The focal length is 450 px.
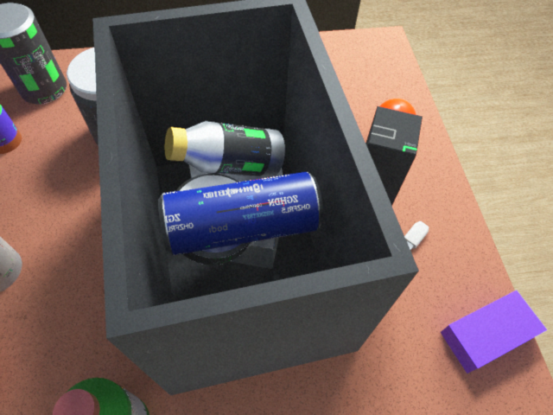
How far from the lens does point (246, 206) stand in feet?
1.205

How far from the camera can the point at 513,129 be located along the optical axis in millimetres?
1659

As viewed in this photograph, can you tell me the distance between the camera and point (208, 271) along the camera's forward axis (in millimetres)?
525

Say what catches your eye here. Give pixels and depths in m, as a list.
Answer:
- can (239,213): 0.366 m
- block (492,331): 0.472 m
- USB stick (416,234): 0.548 m
- bottle (227,149): 0.420 m

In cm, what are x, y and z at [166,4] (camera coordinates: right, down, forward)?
(-22.9, -42.1, 93.8)

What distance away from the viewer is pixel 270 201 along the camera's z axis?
14.60 inches

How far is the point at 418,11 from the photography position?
78.54 inches

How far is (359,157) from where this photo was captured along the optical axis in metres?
0.343

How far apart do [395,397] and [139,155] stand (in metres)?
0.358

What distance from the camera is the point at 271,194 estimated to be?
1.224 feet

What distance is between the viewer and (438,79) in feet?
5.838

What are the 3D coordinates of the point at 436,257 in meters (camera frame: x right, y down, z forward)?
(0.193, 0.060, 0.545)

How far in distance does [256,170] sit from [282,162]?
0.028m

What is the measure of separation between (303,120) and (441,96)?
4.700 feet

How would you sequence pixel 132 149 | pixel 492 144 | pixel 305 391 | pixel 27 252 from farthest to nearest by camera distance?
pixel 492 144
pixel 27 252
pixel 305 391
pixel 132 149

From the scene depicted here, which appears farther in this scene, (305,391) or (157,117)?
(157,117)

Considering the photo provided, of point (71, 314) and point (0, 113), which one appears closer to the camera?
point (71, 314)

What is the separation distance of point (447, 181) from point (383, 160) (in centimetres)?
24.9
